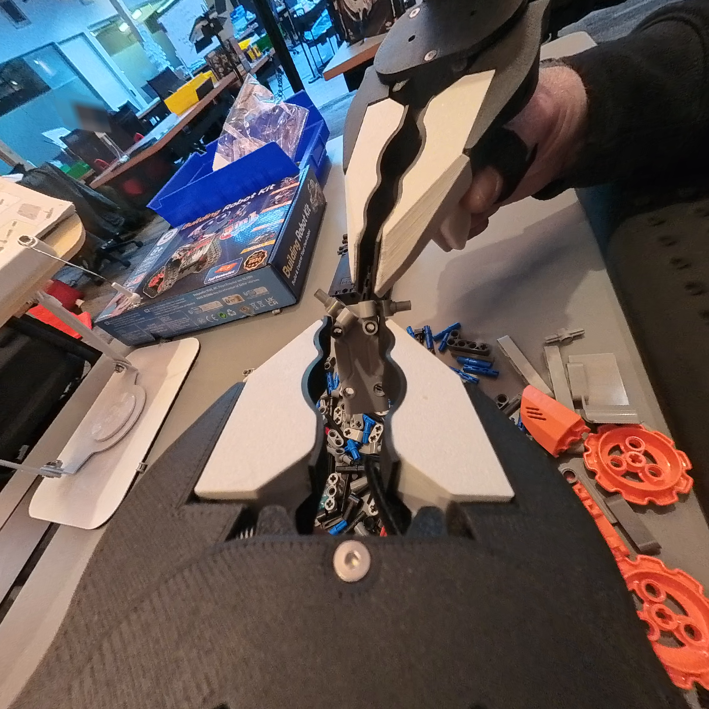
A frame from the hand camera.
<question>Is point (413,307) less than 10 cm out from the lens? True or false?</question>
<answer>false</answer>
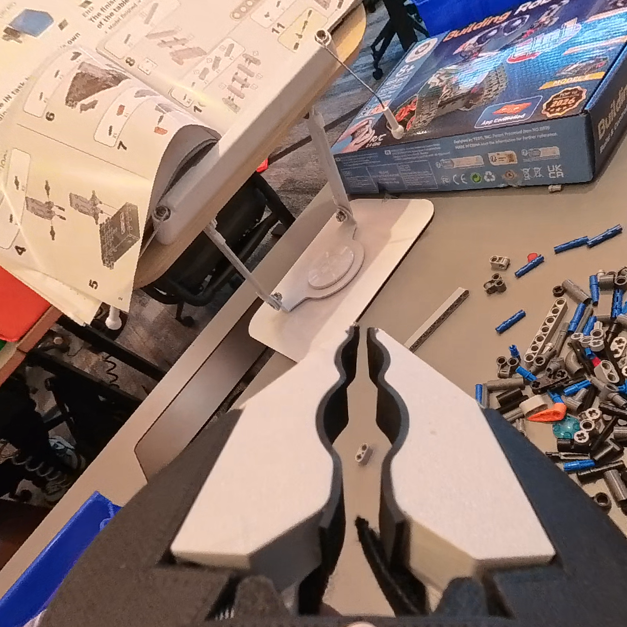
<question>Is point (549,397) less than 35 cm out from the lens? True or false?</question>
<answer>true</answer>
